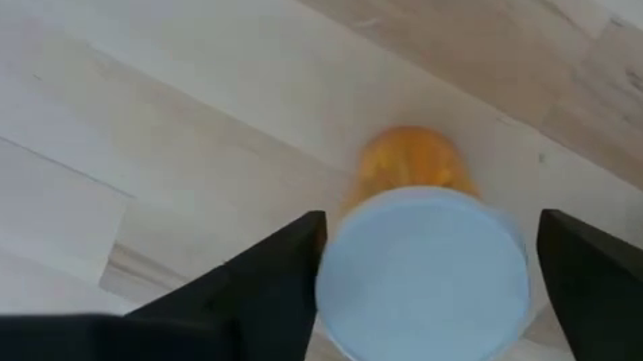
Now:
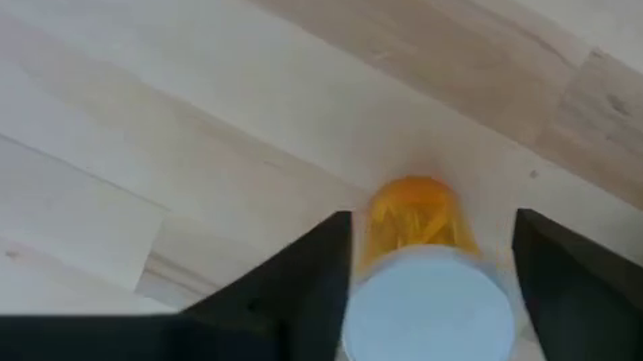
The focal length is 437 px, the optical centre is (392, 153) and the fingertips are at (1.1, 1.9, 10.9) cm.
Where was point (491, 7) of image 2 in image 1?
out of view
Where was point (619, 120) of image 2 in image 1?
[638, 98]
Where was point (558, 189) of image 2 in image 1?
[570, 175]
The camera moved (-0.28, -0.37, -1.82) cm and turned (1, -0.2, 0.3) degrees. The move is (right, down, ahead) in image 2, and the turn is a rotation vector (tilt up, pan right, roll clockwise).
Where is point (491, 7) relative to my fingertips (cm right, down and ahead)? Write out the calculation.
Same point in image 1: out of view, so can't triangulate
Depth ≈ 14.7 cm
Right of the camera = (x - centre x) · depth / focal length = (491 - 392) · 14.7 / 437 = 3.3 cm
Down from the camera = (y - centre y) · depth / focal length = (7 - 153) · 14.7 / 437 = -4.9 cm
Offset = (right, down, depth) - fingertips = (3.3, -4.9, 14.7) - (1.1, 1.9, 10.9) = (2.2, -6.8, 3.8) cm
Between the fingers? no
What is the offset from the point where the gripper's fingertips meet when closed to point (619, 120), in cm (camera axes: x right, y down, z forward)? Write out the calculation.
Same point in image 1: (638, 98)
Lens distortion: small
Corrected for the turn = (638, 98) rotated by (-1, 0.2, -0.3) degrees = (639, 104)
Parallax in x = 639 - 619 = 20 px
Pixels from centre = 639 - 392 = 247 px
Depth = (focal length · move right - pixels from centre · move ahead) / parallax = (437 · (-0.28) - 247 · (-1.82)) / 20 = (-122.36 - (-449.54)) / 20 = 327.18 / 20 = 16.4 cm
Right of the camera = (x - centre x) · depth / focal length = (619 - 392) · 16.4 / 437 = 8.5 cm
Down from the camera = (y - centre y) · depth / focal length = (120 - 153) · 16.4 / 437 = -1.2 cm
Offset = (right, down, depth) - fingertips = (8.5, -1.2, 16.4) - (1.1, 1.9, 10.9) = (7.4, -3.1, 5.5) cm
Between the fingers? no
